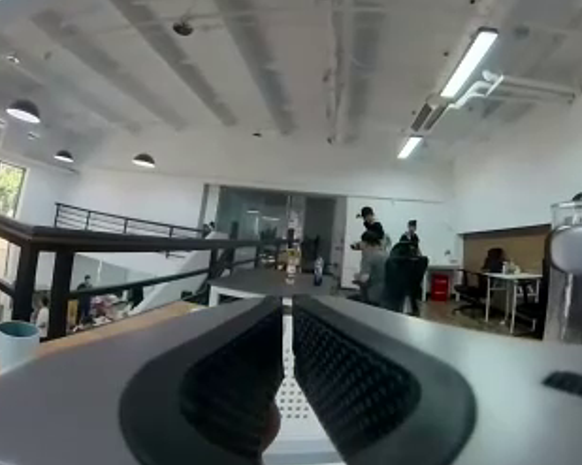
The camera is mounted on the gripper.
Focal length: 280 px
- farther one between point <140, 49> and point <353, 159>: point <353, 159>
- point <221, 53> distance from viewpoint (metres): 3.75
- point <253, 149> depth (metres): 6.12
